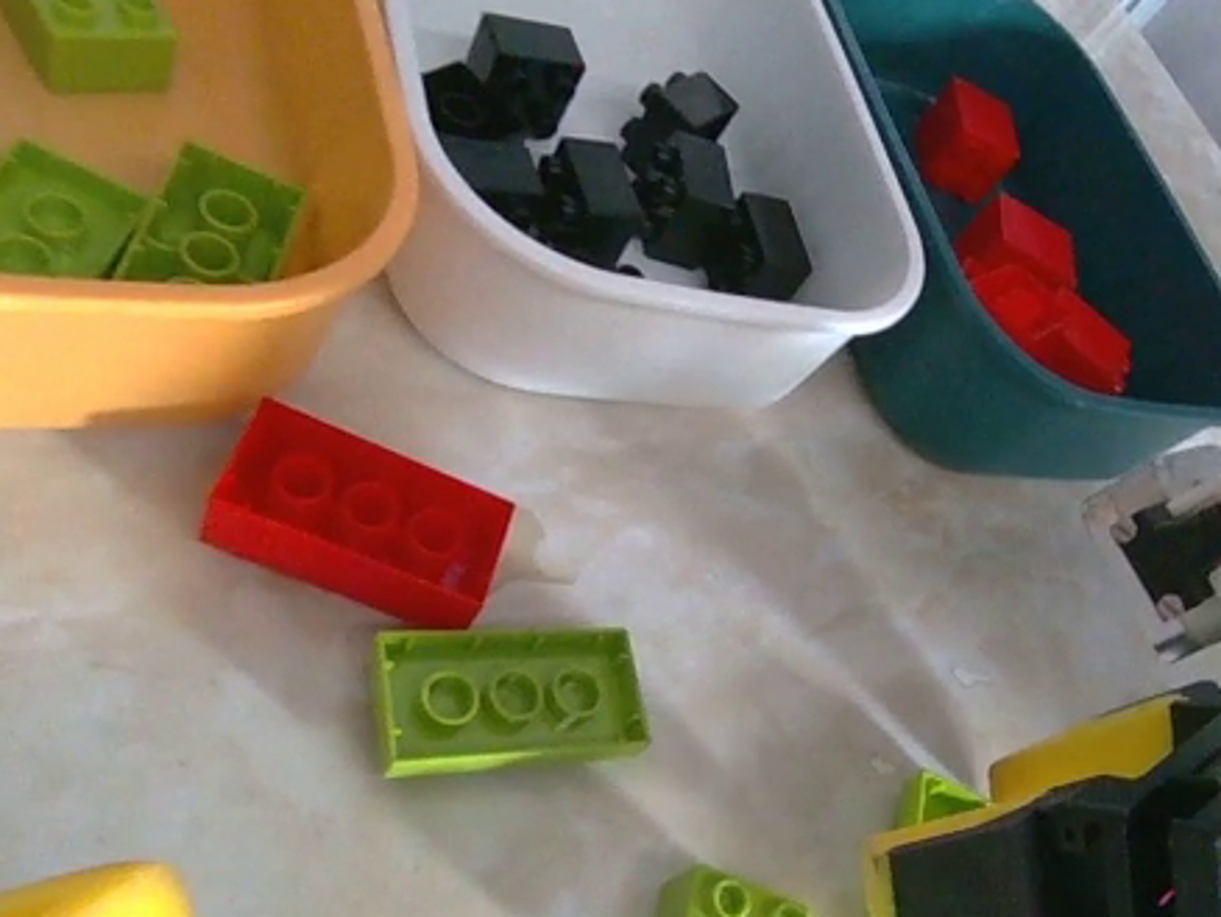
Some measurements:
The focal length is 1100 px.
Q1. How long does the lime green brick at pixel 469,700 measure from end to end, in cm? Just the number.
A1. 6

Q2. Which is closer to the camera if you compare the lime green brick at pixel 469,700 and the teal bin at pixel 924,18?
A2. lime green brick

